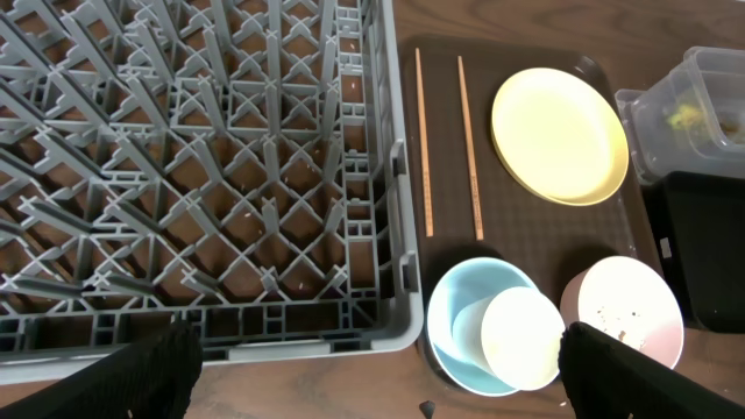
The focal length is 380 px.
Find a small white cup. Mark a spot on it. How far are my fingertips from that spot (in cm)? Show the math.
Where the fingertips would meet: pixel (371, 344), depth: about 9.5 cm
Small white cup: pixel (508, 327), depth: about 29.6 cm
Forward = object depth - fingertip depth = 29.6 - 9.5 = 20.1 cm
Right of the fingertips: about 10.5 cm
Down from the fingertips: about 5.8 cm
Distance = sqrt(forward^2 + right^2 + down^2) = sqrt(20.1^2 + 10.5^2 + 5.8^2) = 23.4 cm
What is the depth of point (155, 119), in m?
0.35
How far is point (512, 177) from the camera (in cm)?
44.3
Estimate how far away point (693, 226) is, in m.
0.44
